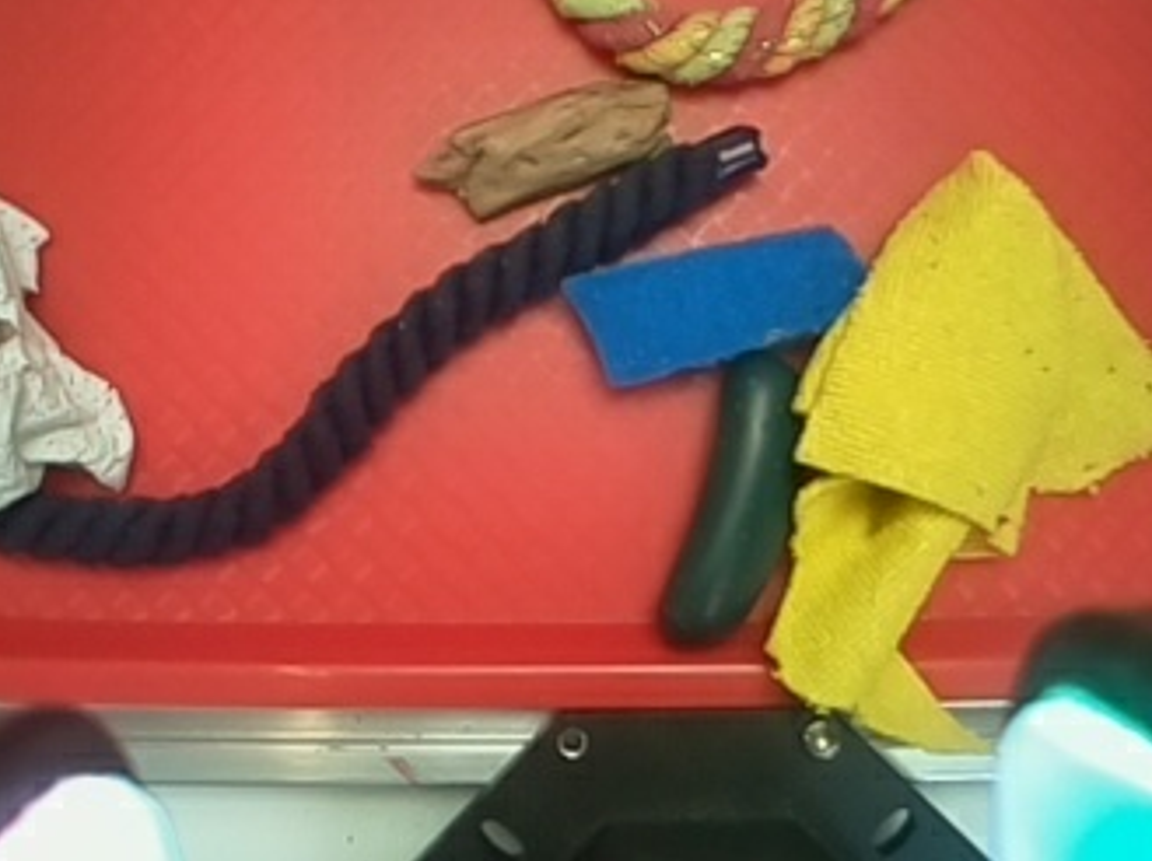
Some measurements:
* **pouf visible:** No
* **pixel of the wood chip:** (547,148)
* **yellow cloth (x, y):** (968,397)
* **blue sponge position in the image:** (716,302)
